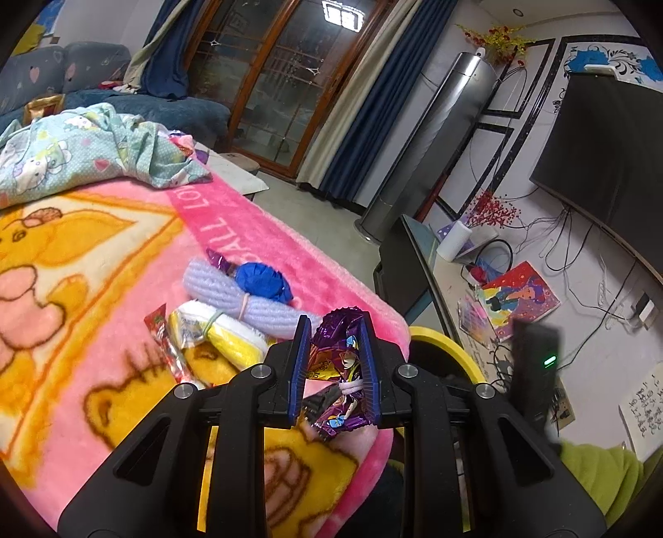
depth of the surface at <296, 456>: 16.7 centimetres.
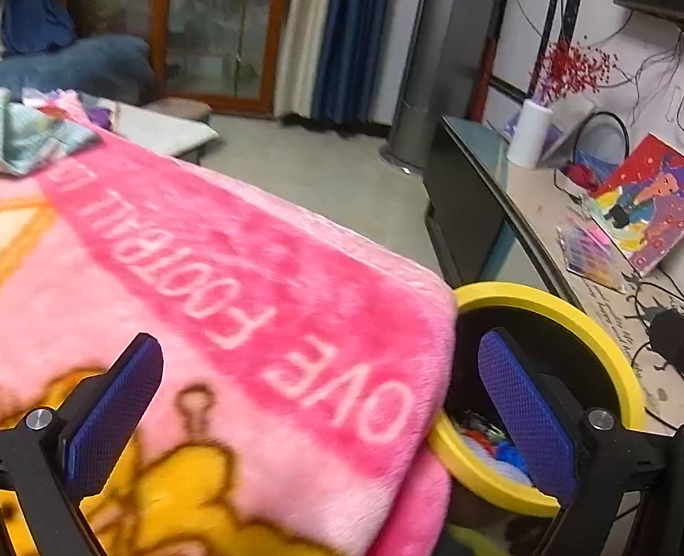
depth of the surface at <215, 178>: 41.2 centimetres.
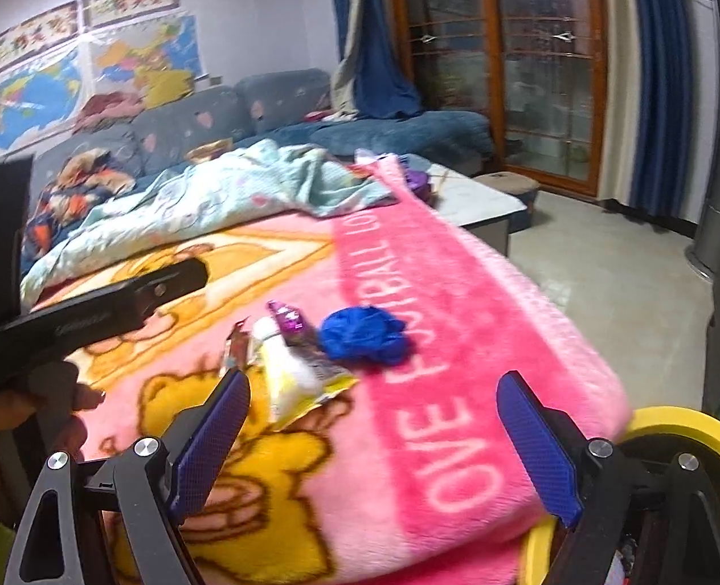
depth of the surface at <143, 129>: 202.0 centimetres.
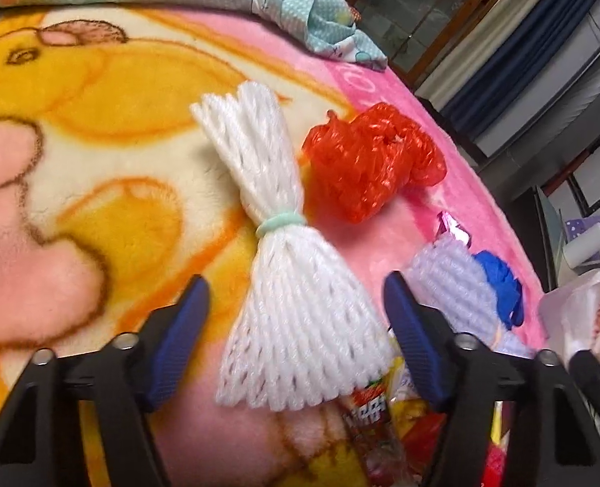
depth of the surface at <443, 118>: 187.3 centimetres.
